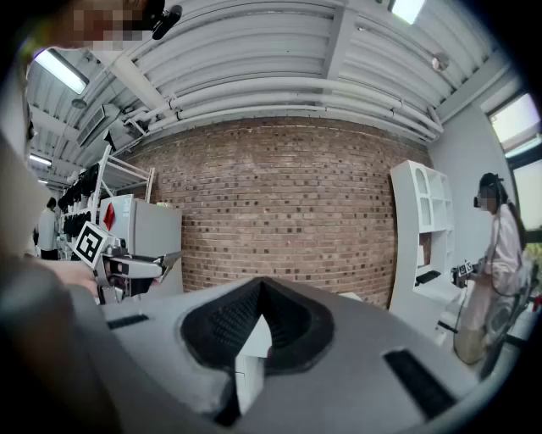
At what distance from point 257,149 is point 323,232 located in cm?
98.0

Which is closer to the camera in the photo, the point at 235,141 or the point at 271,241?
the point at 271,241

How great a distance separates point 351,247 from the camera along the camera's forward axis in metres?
1.01

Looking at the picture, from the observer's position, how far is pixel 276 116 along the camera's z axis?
118.8 cm

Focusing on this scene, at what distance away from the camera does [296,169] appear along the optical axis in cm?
111.1

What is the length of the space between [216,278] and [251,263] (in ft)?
1.21

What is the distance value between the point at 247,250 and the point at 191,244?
555 mm

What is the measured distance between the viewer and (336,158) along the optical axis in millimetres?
1095

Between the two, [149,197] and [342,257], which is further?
[149,197]

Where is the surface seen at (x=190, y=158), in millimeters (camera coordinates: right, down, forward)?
(-832, -635, 1206)

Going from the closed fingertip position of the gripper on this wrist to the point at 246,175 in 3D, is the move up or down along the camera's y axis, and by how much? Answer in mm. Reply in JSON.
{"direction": "up", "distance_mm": 424}

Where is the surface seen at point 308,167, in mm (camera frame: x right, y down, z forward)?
(385, -451, 1105)

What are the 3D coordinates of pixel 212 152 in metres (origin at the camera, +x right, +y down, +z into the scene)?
(-0.564, -0.666, 1.191)

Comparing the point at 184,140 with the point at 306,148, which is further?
the point at 184,140

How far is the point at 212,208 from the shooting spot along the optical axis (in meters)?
1.13

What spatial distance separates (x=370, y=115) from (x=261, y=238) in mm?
1789

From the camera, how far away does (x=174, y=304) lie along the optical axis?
5.7 cm

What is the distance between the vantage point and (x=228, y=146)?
1.18 metres

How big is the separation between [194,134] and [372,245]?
2.23 m

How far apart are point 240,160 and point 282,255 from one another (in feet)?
3.12

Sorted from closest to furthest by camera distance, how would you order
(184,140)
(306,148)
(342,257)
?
1. (342,257)
2. (306,148)
3. (184,140)

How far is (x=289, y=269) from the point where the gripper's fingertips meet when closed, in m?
1.03

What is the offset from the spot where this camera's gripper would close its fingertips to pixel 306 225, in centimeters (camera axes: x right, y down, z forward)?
(34.1, 2.0, 95.5)

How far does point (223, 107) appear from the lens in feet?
3.31

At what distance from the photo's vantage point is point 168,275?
2.861 feet

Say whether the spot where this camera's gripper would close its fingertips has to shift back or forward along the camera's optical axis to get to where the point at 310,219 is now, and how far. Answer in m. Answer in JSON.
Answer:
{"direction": "forward", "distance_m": 0.957}

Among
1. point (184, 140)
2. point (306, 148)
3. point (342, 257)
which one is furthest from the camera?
point (184, 140)
